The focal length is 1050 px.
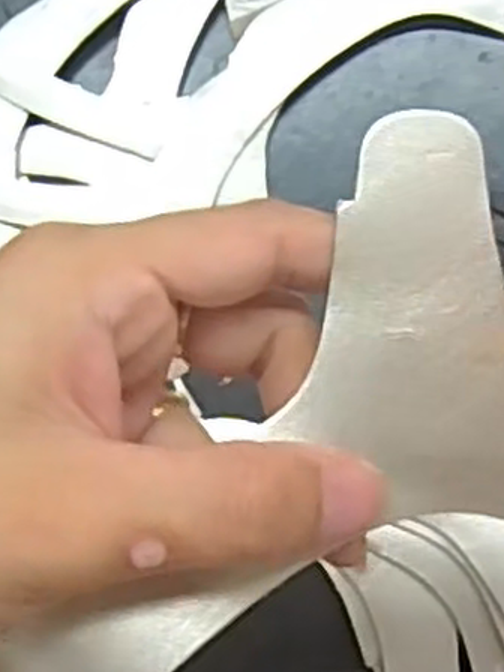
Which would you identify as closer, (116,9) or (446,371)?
(446,371)

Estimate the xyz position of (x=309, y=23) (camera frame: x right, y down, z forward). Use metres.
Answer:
(0.023, -0.127, 0.416)

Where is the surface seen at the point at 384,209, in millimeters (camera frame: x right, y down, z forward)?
(24, -24, 192)

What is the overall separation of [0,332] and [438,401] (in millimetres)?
82

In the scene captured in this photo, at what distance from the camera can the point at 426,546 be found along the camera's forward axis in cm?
39.6

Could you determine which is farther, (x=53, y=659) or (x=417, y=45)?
(x=417, y=45)

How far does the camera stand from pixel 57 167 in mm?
414

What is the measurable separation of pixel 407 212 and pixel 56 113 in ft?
0.826

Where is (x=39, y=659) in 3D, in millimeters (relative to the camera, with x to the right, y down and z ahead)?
(-38, 57, 188)

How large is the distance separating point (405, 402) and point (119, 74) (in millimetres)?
260

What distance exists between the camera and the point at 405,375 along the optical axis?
196mm

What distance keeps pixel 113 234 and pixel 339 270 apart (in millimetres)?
42

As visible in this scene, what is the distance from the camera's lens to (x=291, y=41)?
16.39 inches

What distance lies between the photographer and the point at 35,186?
0.414 meters

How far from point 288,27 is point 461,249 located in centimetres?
24.5

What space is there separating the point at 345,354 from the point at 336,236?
0.86 inches

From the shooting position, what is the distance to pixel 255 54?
416 mm

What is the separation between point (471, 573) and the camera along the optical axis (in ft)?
1.295

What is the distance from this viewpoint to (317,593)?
402 millimetres

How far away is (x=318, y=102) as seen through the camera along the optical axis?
41.8cm
